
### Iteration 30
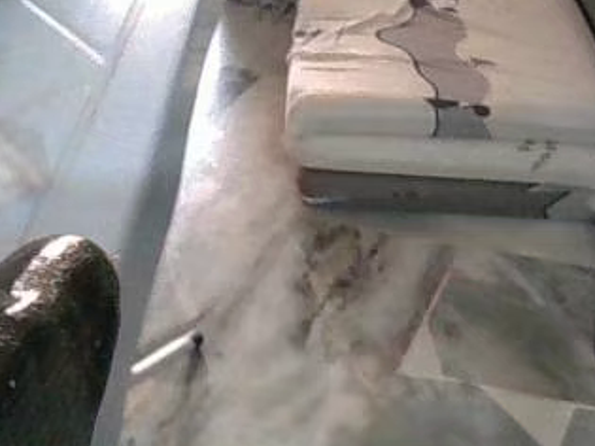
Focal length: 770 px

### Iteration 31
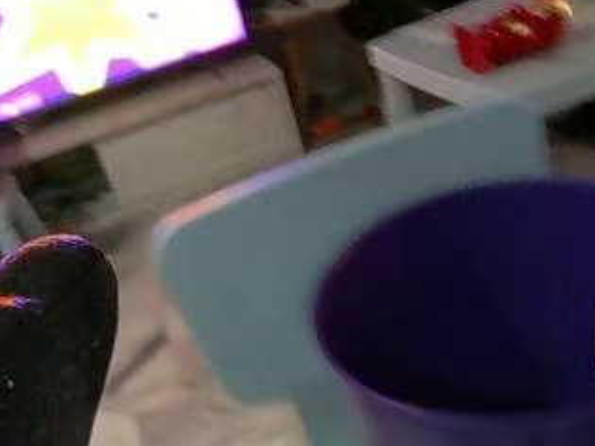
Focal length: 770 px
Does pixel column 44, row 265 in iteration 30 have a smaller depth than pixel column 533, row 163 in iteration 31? yes
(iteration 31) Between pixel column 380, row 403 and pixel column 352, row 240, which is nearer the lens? pixel column 380, row 403
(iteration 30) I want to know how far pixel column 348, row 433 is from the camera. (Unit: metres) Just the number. 1.043
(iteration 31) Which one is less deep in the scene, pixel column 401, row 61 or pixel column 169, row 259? pixel column 169, row 259
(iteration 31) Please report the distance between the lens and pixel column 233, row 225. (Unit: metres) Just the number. 0.641
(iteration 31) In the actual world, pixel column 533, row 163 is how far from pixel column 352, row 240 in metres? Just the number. 0.208
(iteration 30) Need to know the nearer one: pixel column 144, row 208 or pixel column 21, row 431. pixel column 21, row 431
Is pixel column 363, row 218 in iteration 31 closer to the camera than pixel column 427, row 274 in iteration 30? yes
